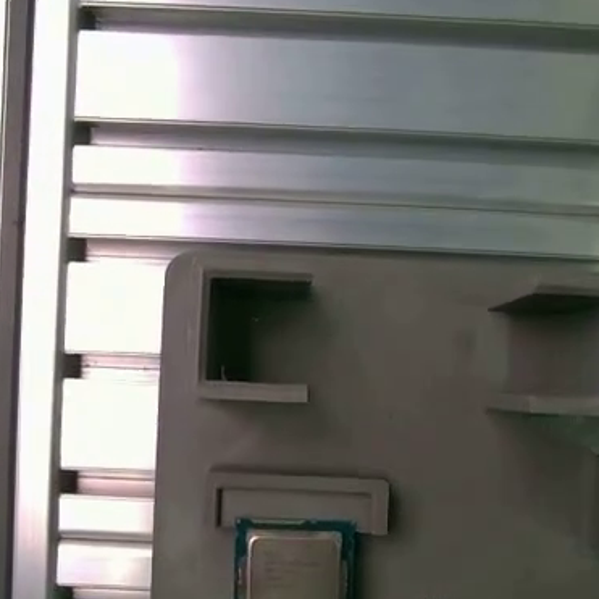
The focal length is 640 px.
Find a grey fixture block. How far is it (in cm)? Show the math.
Position in the image: (239, 496)
Endpoints: (209, 498), (388, 506)
Span in the image = √((388 − 209)² + (506 − 498)²) = 179 px
Actual span ≈ 5.6 cm
Distance = focal length × actual span ÷ span in the image = 640 × 5.6 ÷ 179 = 20.0 cm
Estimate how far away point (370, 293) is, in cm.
21.3
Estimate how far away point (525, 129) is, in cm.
21.9
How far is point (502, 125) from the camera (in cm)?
21.9
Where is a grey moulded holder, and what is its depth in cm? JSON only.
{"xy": [569, 339], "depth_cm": 20.5}
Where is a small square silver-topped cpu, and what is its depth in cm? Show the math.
Position in the image: (293, 573)
Endpoints: (242, 579), (341, 583)
Span in the image = √((341 − 242)² + (583 − 579)²) = 99 px
Actual span ≈ 3.1 cm
Distance = focal length × actual span ÷ span in the image = 640 × 3.1 ÷ 99 = 20.0 cm
